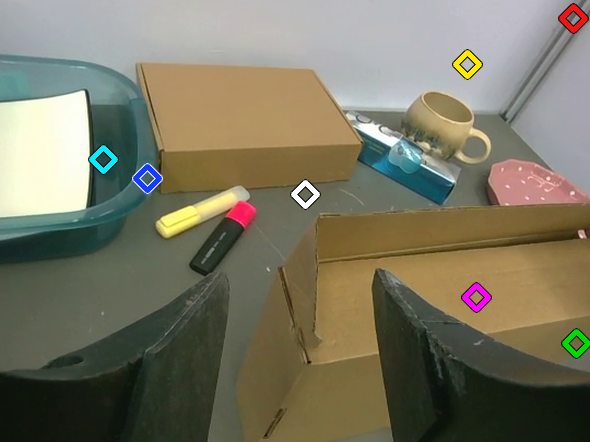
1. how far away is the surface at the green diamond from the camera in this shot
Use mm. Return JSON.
{"value_mm": 318}
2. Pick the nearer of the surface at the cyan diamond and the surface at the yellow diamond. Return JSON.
{"value": "surface at the cyan diamond"}
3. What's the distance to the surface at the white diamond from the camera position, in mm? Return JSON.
{"value_mm": 559}
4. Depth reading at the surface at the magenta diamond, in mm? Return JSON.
{"value_mm": 261}
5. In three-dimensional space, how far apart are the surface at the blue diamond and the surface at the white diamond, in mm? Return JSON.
{"value_mm": 222}
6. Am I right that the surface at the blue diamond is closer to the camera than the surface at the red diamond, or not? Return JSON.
{"value": true}
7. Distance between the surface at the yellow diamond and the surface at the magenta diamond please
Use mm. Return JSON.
{"value_mm": 653}
